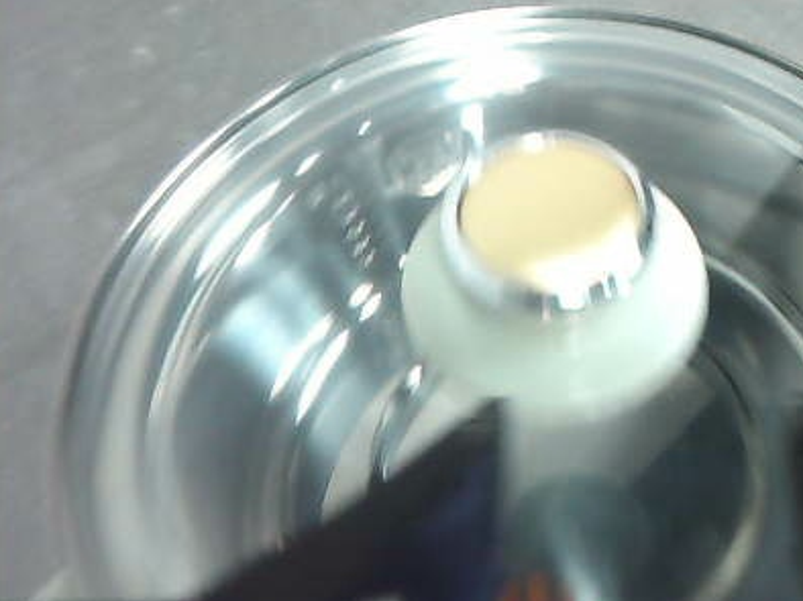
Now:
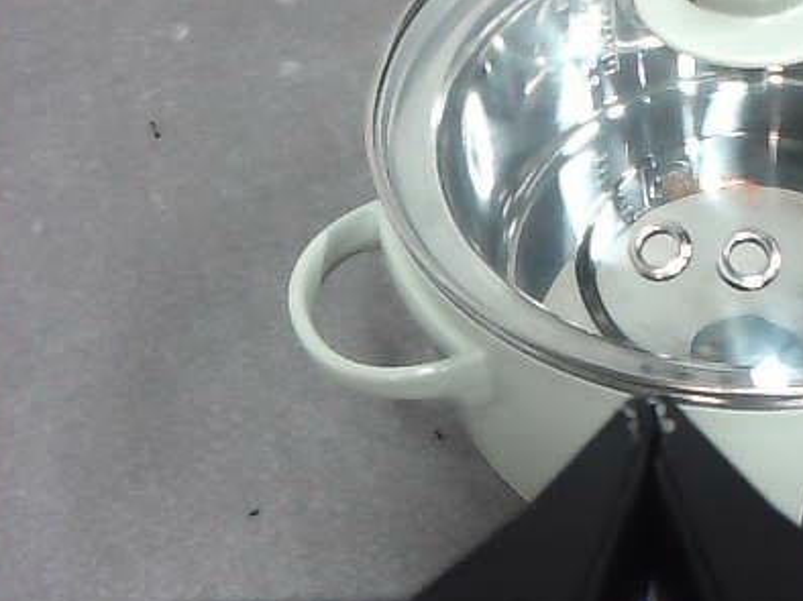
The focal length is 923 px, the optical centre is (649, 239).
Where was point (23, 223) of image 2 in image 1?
out of view
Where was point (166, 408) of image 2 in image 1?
out of view
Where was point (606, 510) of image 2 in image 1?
on the gripper
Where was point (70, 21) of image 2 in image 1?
out of view
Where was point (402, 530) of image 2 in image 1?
out of view
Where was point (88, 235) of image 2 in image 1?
out of view
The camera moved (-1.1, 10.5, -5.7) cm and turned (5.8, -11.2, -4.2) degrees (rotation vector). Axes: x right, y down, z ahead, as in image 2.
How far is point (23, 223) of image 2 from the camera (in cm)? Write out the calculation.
In image 1: out of view, so can't triangulate
Depth ≈ 47.2 cm
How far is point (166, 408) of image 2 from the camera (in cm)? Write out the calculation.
In image 1: out of view, so can't triangulate
Depth ≈ 39.6 cm
